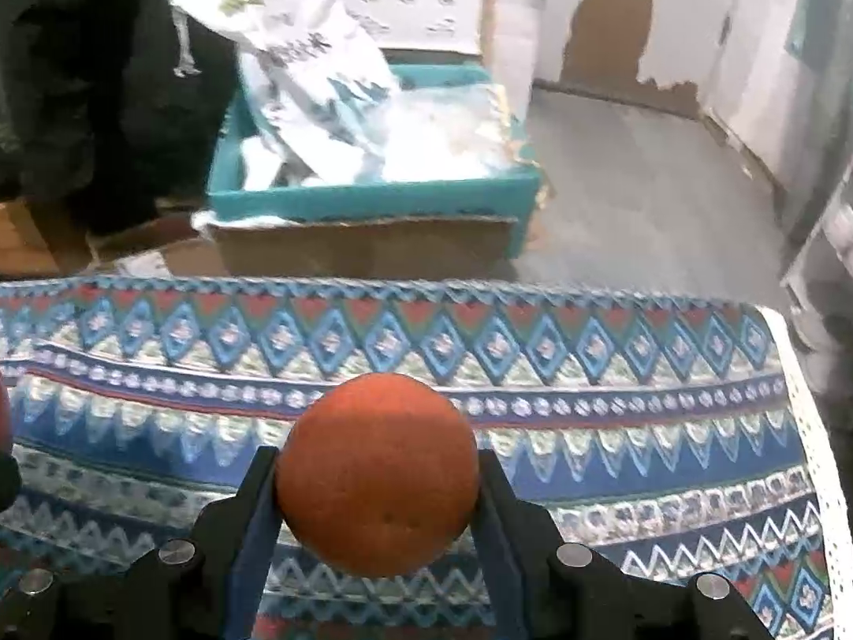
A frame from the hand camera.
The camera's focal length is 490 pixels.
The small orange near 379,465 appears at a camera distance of 92 mm.
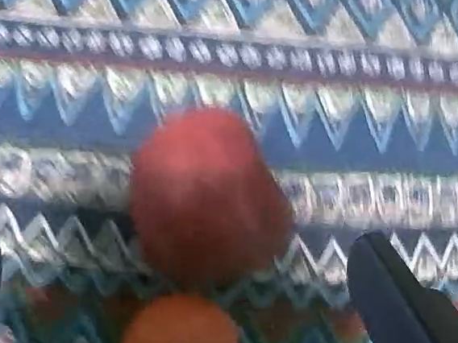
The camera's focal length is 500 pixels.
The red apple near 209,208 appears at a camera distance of 178 mm.
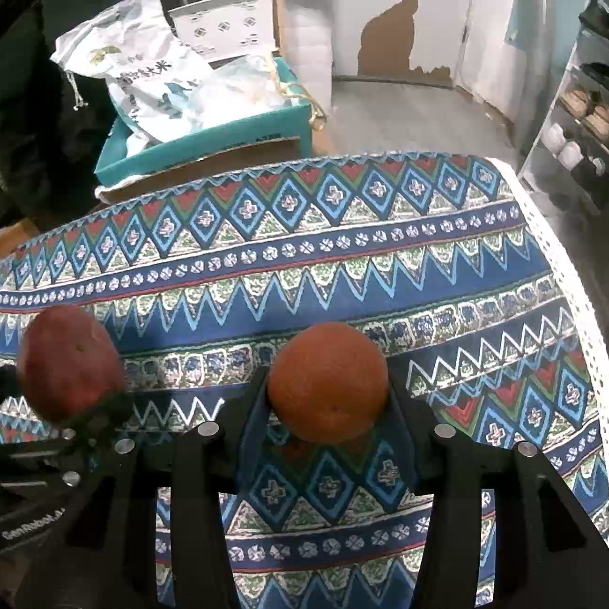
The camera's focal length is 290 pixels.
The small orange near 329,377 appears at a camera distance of 92 mm.
